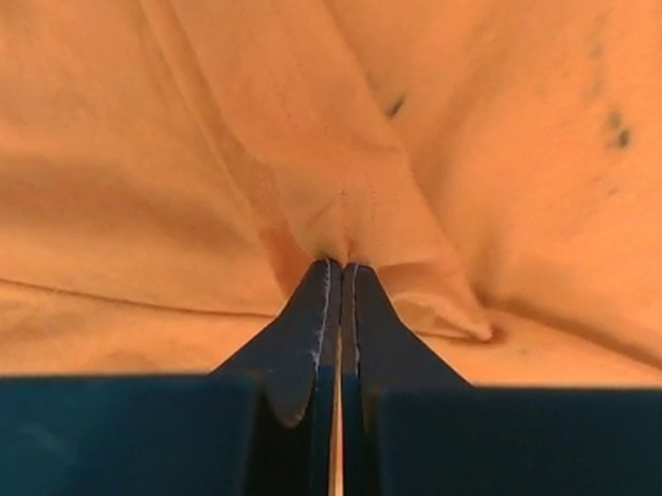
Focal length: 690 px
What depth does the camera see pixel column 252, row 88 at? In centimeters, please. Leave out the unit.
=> 15.0
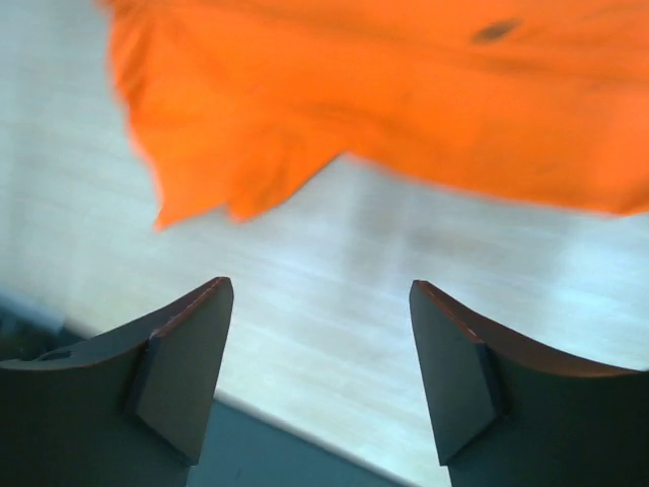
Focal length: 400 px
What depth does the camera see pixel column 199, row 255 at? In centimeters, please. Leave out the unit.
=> 33.3
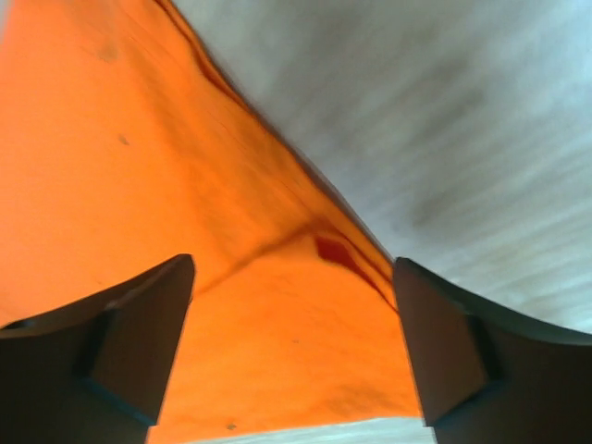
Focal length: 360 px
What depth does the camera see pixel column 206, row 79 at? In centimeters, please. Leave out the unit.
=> 16.1
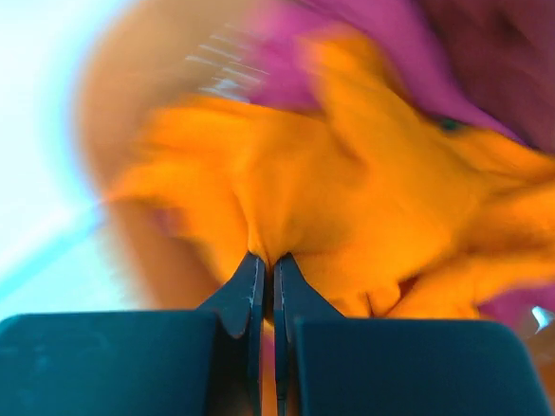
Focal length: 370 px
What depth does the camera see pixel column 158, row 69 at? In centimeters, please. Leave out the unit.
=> 29.4
